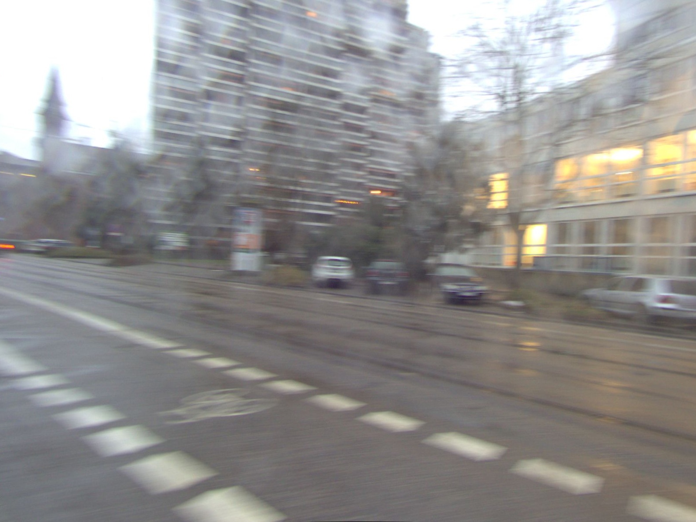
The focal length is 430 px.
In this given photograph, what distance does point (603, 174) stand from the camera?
2279cm

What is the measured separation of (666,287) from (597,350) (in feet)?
21.6

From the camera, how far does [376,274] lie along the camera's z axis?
58.4 ft

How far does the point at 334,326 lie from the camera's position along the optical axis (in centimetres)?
816

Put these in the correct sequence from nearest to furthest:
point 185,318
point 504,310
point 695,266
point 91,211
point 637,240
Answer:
point 185,318
point 504,310
point 695,266
point 637,240
point 91,211

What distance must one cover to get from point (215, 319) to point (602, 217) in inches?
858

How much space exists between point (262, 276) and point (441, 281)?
9.54m

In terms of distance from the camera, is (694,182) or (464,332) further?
(694,182)

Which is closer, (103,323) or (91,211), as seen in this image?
(103,323)

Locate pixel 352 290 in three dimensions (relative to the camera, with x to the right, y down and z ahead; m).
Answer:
(0.18, 1.16, 17.25)

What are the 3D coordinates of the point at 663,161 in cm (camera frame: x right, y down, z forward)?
(1483, -450, 1966)

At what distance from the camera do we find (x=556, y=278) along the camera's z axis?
23.1 meters

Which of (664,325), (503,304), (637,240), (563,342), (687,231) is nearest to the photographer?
(563,342)

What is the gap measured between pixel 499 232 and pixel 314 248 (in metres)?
13.0

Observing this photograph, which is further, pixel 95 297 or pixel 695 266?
pixel 695 266

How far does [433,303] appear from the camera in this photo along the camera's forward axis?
13906 millimetres

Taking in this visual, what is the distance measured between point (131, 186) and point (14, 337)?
30.7m

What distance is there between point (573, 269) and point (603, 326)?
14.9 metres

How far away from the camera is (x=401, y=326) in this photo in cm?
855

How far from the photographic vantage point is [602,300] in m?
13.9

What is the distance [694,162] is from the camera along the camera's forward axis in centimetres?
2191

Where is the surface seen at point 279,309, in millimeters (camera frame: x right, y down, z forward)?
(-1658, 1119, 10375)

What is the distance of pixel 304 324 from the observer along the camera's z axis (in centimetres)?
817
